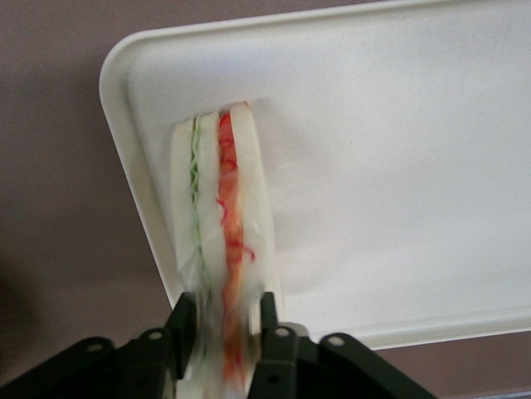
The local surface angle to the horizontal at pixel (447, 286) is 1°.
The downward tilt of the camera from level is 63°.
